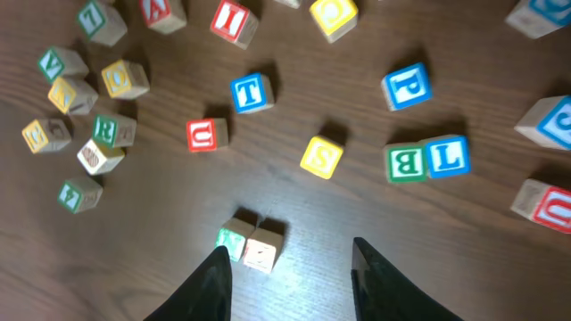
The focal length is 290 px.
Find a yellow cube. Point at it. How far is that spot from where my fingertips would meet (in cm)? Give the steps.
Where the fingertips would meet: pixel (282, 265), depth ≈ 9.5 cm
Yellow cube: pixel (319, 160), depth ≈ 26.0 cm
Ahead = object depth − fingertip depth = 26.0 − 9.5 = 16.5 cm
Right of the fingertips ≈ 3.3 cm
Down from the fingertips ≈ -3.3 cm
Total distance = √(ahead² + right² + down²) = √(16.5² + 3.3² + (-3.3)²) = 17.1 cm
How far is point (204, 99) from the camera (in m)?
0.310
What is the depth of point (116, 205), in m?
0.358
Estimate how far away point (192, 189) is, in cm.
32.9
